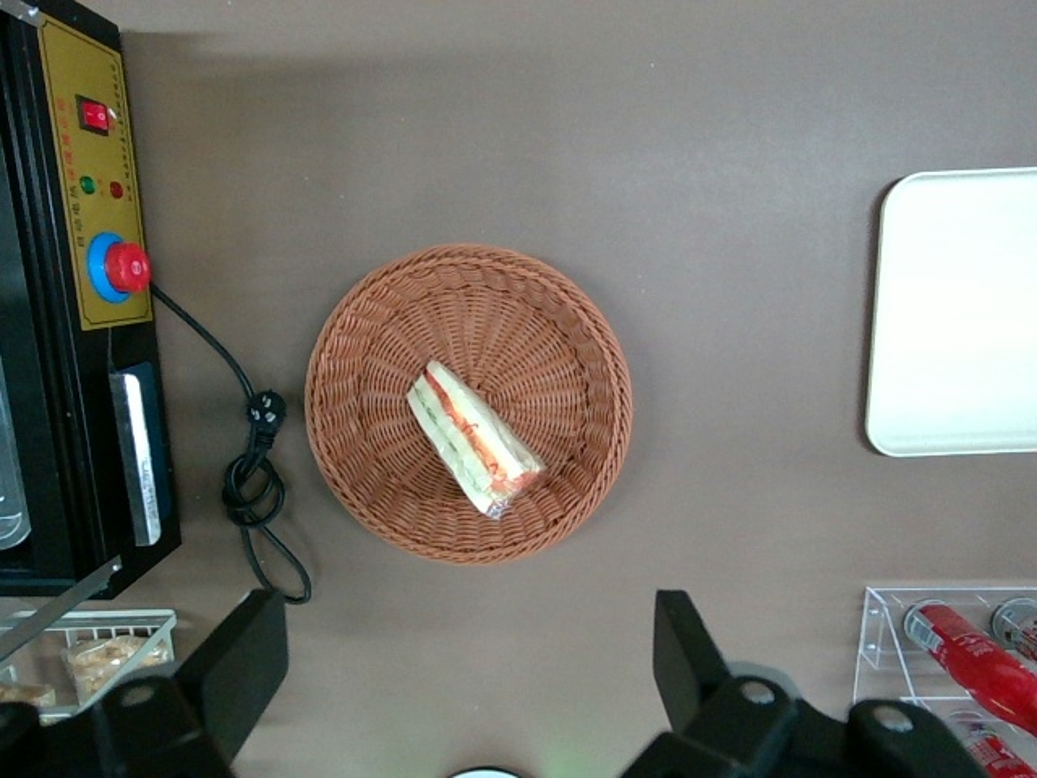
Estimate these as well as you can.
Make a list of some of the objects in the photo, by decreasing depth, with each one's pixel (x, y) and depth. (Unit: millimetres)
clear plastic bin: [888, 663], 667 mm
packaged bread: [91, 663], 634 mm
white tray: [953, 368], 599 mm
brown wicker basket: [527, 339], 586 mm
red bottle: [990, 675], 544 mm
wrapped sandwich: [485, 457], 511 mm
black machine: [86, 469], 507 mm

